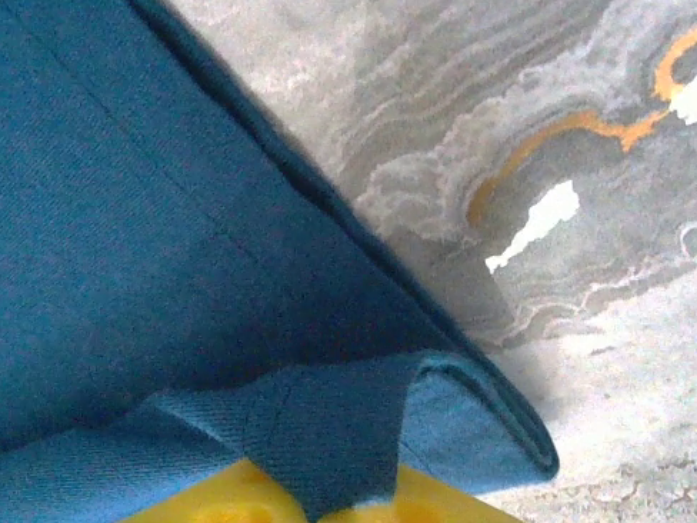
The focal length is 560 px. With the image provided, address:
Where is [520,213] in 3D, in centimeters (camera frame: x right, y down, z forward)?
(2.9, -0.8, 9.6)

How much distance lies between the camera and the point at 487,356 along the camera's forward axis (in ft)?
0.381

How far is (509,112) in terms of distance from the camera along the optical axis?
3.43 inches

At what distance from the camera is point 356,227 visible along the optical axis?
0.342 ft

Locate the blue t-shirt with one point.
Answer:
(334, 435)

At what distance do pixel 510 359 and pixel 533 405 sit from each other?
0.045 feet

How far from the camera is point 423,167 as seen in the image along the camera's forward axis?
3.75 inches

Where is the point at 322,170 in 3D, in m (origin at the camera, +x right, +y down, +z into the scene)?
(-0.005, -0.016, 0.100)

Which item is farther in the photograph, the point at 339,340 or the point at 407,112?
the point at 339,340

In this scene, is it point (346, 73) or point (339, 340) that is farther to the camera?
point (339, 340)

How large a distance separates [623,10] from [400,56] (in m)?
0.030

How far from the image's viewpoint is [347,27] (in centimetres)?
8.5

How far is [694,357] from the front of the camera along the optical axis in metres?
0.106

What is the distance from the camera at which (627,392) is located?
11.4cm

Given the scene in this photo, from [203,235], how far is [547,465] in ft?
0.283

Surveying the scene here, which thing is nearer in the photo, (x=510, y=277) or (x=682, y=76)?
(x=682, y=76)

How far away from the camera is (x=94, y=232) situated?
114mm

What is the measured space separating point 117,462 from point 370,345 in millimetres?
69
